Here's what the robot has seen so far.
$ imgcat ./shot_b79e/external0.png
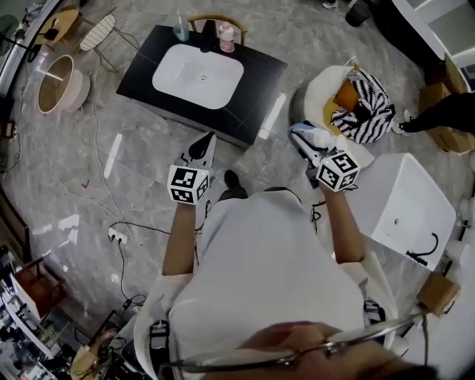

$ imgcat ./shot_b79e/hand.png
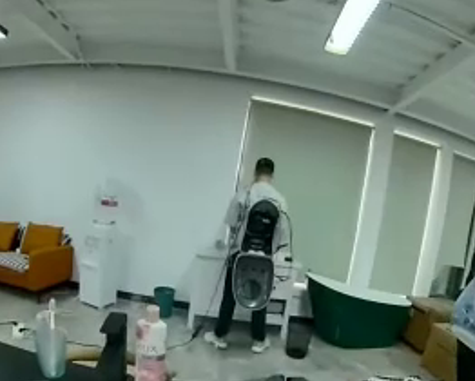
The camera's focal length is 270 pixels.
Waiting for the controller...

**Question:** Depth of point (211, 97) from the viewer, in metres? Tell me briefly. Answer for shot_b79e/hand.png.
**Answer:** The range from the camera to point (211, 97) is 3.12 meters.

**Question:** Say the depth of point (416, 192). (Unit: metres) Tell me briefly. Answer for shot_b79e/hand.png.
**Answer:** By my estimate, point (416, 192) is 3.04 meters from the camera.

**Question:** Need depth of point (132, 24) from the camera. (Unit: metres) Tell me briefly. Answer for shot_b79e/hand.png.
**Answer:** By my estimate, point (132, 24) is 2.60 meters from the camera.

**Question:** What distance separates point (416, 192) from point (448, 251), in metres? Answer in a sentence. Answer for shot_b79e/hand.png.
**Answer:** The vector from point (416, 192) to point (448, 251) has a length of 0.97 meters.

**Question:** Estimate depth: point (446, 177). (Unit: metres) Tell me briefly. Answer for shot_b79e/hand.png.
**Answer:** In camera coordinates, point (446, 177) has a depth of 3.00 meters.

